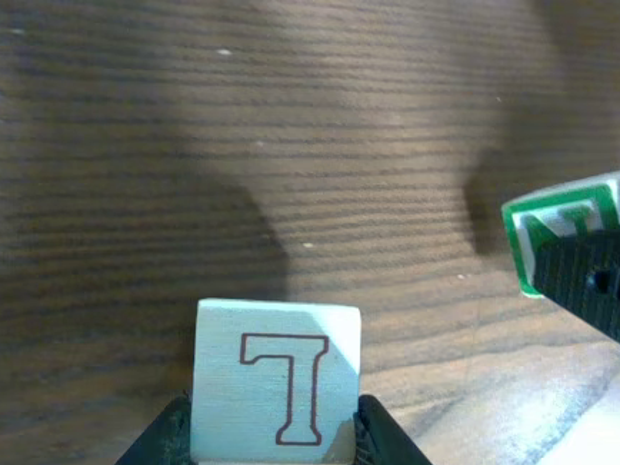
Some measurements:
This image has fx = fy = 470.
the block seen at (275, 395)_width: 3 centimeters
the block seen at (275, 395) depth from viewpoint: 8 centimeters
